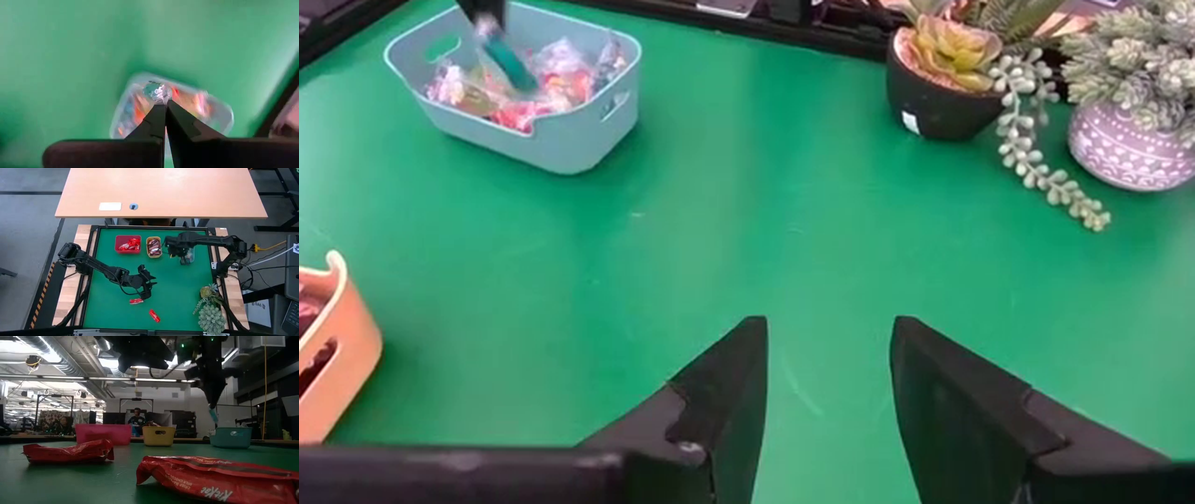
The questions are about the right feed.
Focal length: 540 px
- sensor-to-point [302, 89] distance (cm): 42.0
- Distance (point [661, 2], point [1177, 143]) (cm): 42.9
- d(point [1137, 27], point [877, 403]) (cm): 28.4
- point [960, 475] distance from viewpoint (cm): 7.0
- point [661, 2] observed depth (cm): 50.7
- point [1101, 406] camera range (cm): 27.6
- farther item, point [877, 403] vs point [1137, 27]: point [1137, 27]
- distance from point [1101, 406] to point [302, 89] (cm): 58.5
